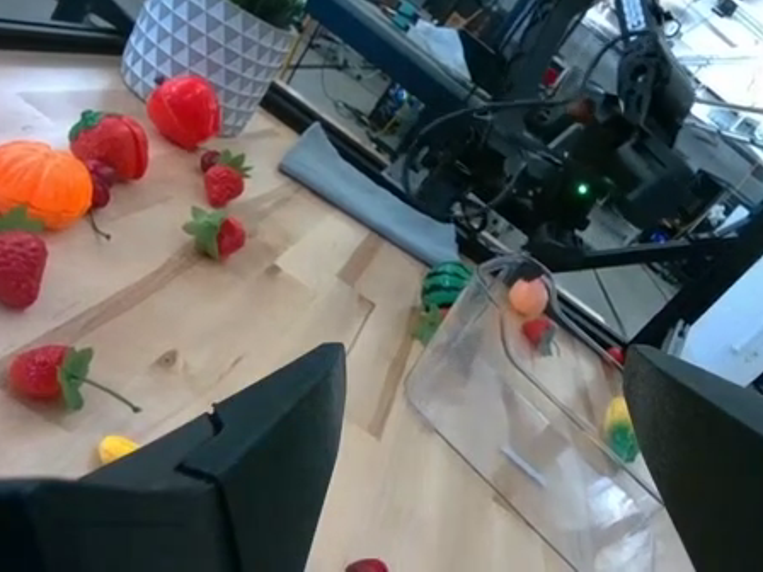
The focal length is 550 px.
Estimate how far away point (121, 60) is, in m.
0.454
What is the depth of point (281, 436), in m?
0.073
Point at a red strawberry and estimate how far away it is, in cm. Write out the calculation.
Location: (218, 232)
Opposite edges: (190, 220), (241, 248)
Span in the image = √((241 − 190)² + (248 − 220)²) = 58 px
Actual span ≈ 3.3 cm
Distance = focal length × actual span ÷ span in the image = 550 × 3.3 ÷ 58 = 31.3 cm
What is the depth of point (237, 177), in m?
0.372
